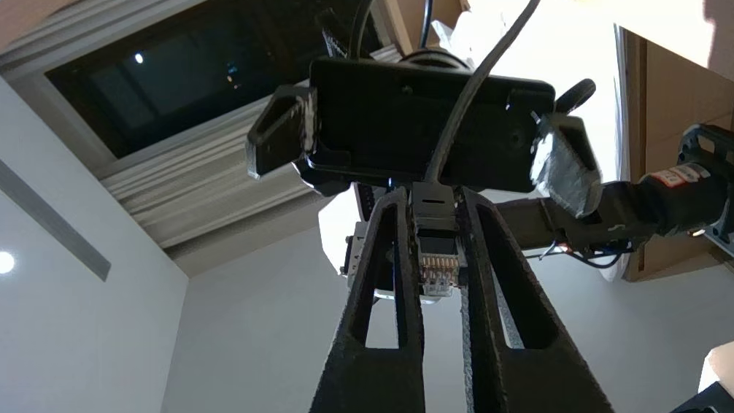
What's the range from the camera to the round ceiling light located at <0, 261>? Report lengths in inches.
approximately 70.4 in
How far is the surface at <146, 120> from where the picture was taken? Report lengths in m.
approximately 2.597 m
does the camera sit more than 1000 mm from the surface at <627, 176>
yes
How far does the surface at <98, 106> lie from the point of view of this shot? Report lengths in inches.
approximately 98.9 in
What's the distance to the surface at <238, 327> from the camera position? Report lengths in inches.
approximately 95.8 in
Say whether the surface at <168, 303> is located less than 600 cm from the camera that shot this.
yes
